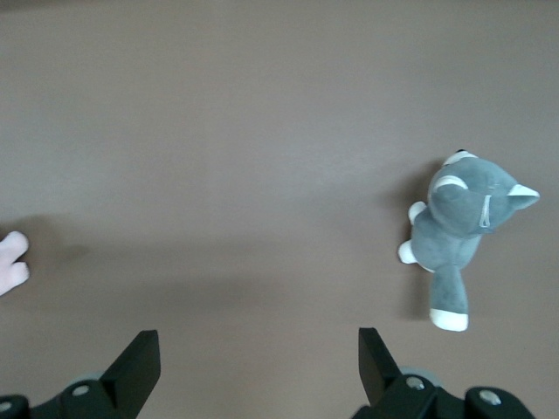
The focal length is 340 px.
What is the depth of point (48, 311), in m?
0.613
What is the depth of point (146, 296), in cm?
61.3
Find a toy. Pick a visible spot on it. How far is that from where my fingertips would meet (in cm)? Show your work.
Where the fingertips would meet: pixel (259, 333), depth ≈ 16.4 cm
Toy: pixel (14, 274), depth ≈ 57.6 cm
Ahead = object depth - fingertip depth = 57.6 - 16.4 = 41.2 cm
Right of the fingertips ≈ -44.9 cm
Down from the fingertips ≈ 5.0 cm
Total distance = √(ahead² + right² + down²) = √(41.2² + (-44.9)² + 5.0²) = 61.1 cm
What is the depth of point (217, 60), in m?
0.594
